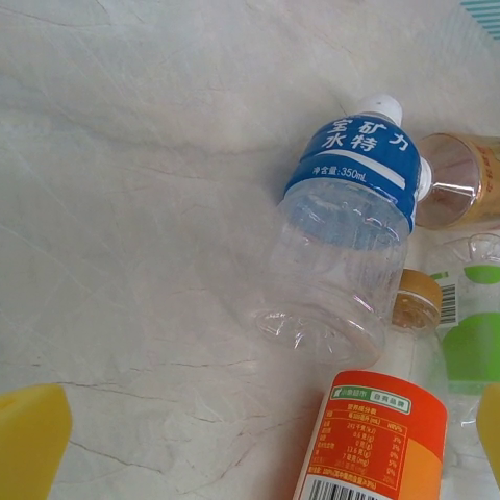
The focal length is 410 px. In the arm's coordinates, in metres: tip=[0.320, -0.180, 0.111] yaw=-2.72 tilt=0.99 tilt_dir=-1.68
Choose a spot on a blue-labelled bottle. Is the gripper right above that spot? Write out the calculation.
Blue-labelled bottle: pixel (330, 278)
Spot straight below the gripper: (131, 403)
Gap right in the image ≈ 0.058 m
Gap up in the image ≈ 0.049 m
Image right, in the arm's axes = (cos(yaw), sin(yaw)) = (cos(-2.72), sin(-2.72)) = (-0.912, -0.409)
Image up, in the arm's axes = (-sin(yaw), cos(yaw)) = (0.409, -0.912)
Move = gap right × image right + gap up × image up = 0.058 × (-0.912, -0.409) + 0.049 × (0.409, -0.912) = (-0.033, -0.068) m
Goal = tip + move = (0.320, -0.180) + (-0.033, -0.068) = (0.287, -0.248) m
Distance to move = √((-0.033)² + (-0.068)²) = 0.076 m
Lined up (within 0.02 m)? 0.076 ≥ 0.02, so no
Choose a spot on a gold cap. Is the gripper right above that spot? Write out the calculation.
Gold cap: pixel (416, 281)
Spot straight below the gripper: (131, 403)
Gap right in the image ≈ 0.135 m
Gap up in the image ≈ 0.062 m
Image right, in the arm's axes = (cos(yaw), sin(yaw)) = (cos(-2.72), sin(-2.72)) = (-0.912, -0.409)
Image up, in the arm's axes = (-sin(yaw), cos(yaw)) = (0.409, -0.912)
Move = gap right × image right + gap up × image up = 0.135 × (-0.912, -0.409) + 0.062 × (0.409, -0.912) = (-0.098, -0.112) m
Goal = tip + move = (0.320, -0.180) + (-0.098, -0.112) = (0.222, -0.292) m
Distance to move = √((-0.098)² + (-0.112)²) = 0.149 m
Lined up (within 0.02 m)? 0.149 ≥ 0.02, so no
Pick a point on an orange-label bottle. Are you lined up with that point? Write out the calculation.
Orange-label bottle: pixel (376, 448)
Spot straight below the gripper: (131, 403)
Gap right in the image ≈ 0.082 m
Gap up in the image ≈ -0.017 m
Image right, in the arm's axes = (cos(yaw), sin(yaw)) = (cos(-2.72), sin(-2.72)) = (-0.912, -0.409)
Image up, in the arm's axes = (-sin(yaw), cos(yaw)) = (0.409, -0.912)
Move = gap right × image right + gap up × image up = 0.082 × (-0.912, -0.409) + (-0.017) × (0.409, -0.912) = (-0.082, -0.018) m
Goal = tip + move = (0.320, -0.180) + (-0.082, -0.018) = (0.238, -0.198) m
Distance to move = √((-0.082)² + (-0.018)²) = 0.084 m
Lined up (within 0.02 m)? 0.084 ≥ 0.02, so no
